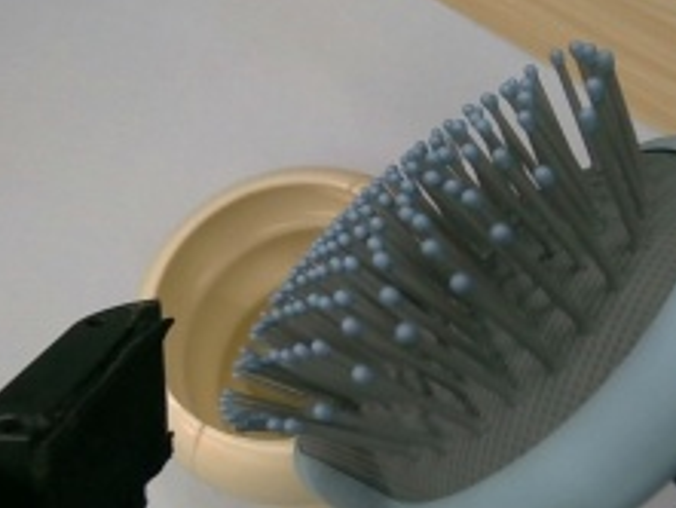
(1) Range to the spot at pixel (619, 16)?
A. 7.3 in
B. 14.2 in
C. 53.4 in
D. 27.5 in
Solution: B. 14.2 in
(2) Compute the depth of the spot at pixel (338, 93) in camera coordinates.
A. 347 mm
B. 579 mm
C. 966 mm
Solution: A. 347 mm
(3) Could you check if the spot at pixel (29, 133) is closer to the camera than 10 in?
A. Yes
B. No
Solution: B. No
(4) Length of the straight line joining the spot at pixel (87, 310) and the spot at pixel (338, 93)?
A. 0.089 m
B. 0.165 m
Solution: B. 0.165 m
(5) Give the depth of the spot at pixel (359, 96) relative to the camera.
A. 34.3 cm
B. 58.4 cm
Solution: A. 34.3 cm
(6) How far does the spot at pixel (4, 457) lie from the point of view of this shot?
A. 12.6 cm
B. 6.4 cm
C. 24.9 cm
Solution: B. 6.4 cm
